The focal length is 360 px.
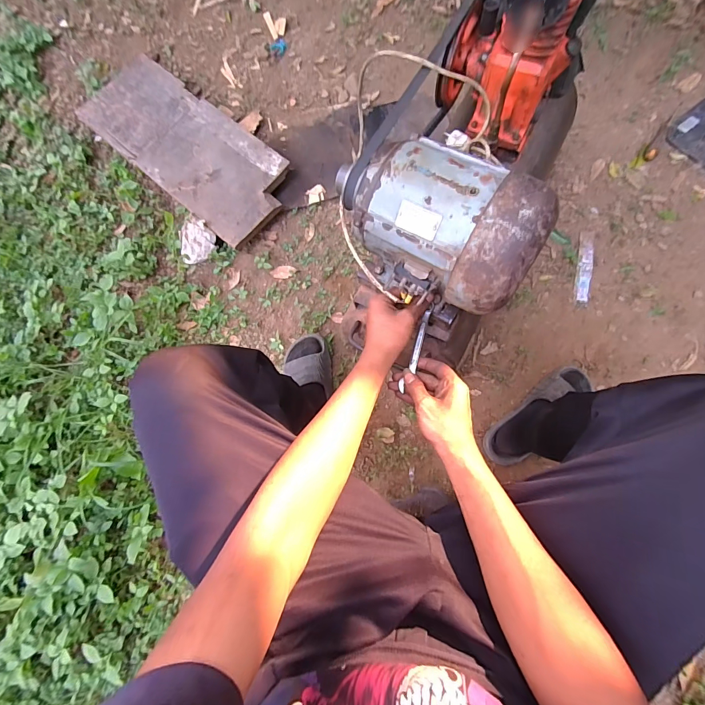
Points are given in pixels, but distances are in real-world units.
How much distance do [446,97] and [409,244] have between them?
0.374m

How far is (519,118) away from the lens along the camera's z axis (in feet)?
1.926

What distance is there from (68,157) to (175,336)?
2.021 feet

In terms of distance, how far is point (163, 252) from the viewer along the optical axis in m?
0.984

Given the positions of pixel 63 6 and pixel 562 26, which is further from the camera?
pixel 63 6

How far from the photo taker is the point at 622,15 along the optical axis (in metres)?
0.940

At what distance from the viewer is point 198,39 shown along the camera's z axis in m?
1.081

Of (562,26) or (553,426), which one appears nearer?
(562,26)

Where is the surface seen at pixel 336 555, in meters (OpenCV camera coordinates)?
(-0.017, 0.211, 0.372)

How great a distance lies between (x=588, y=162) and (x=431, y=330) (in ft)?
2.425

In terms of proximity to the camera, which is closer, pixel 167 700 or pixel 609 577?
pixel 167 700

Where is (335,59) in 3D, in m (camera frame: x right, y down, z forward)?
(-0.049, -0.860, 1.038)

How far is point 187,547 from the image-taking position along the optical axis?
0.345m

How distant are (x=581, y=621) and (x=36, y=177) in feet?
4.787

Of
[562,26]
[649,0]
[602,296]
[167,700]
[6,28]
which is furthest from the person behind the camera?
[6,28]

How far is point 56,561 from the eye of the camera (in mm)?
707

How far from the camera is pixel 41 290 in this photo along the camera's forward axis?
0.896m

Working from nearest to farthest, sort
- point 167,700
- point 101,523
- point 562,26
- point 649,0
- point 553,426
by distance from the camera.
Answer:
point 167,700 < point 562,26 < point 553,426 < point 101,523 < point 649,0

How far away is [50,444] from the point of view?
2.593 ft

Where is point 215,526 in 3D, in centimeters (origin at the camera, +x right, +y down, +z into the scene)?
(-13.4, 16.9, 35.0)

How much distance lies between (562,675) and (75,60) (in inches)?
66.51

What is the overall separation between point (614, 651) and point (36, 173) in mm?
1496

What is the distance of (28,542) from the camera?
0.736m
